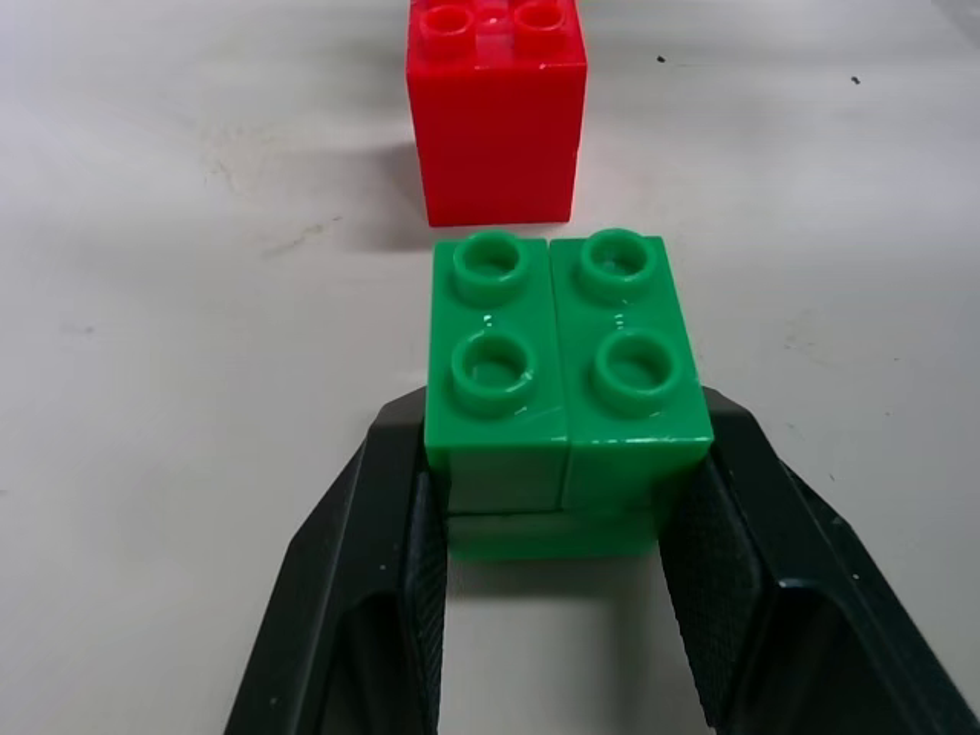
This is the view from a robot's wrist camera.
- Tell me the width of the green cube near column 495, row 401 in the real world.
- 0.016 metres
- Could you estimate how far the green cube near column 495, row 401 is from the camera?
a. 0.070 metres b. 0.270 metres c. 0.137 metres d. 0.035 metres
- a
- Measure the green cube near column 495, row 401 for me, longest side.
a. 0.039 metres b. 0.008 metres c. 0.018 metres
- a
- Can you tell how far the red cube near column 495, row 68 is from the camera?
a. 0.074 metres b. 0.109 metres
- b
